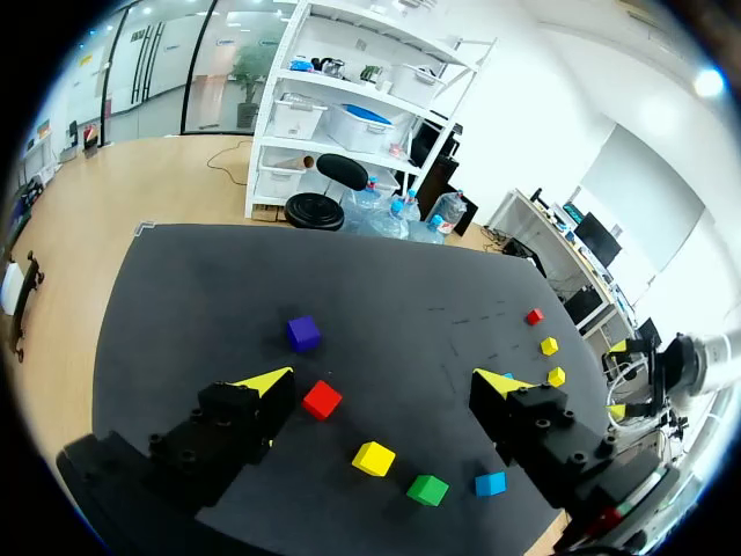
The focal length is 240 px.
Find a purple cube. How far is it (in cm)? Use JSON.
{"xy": [305, 335], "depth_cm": 26.3}
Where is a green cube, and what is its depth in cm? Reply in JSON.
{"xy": [428, 489], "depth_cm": 18.8}
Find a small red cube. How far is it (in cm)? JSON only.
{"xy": [320, 402], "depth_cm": 21.9}
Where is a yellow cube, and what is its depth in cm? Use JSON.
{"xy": [374, 458], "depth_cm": 19.8}
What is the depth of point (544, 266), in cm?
273.1
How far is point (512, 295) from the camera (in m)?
0.584
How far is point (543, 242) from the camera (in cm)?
270.4
